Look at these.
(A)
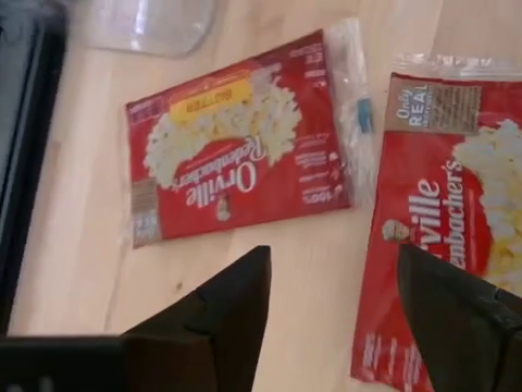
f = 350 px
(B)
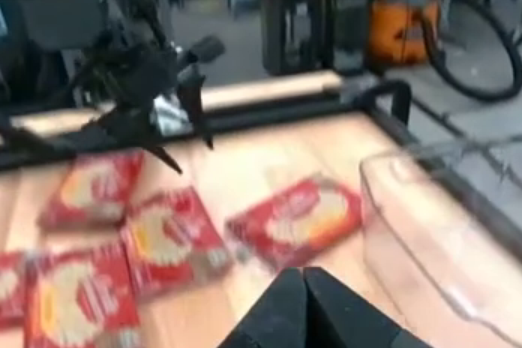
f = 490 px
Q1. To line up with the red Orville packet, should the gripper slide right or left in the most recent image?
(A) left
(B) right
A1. A

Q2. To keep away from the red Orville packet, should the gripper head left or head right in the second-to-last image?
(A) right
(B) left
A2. B

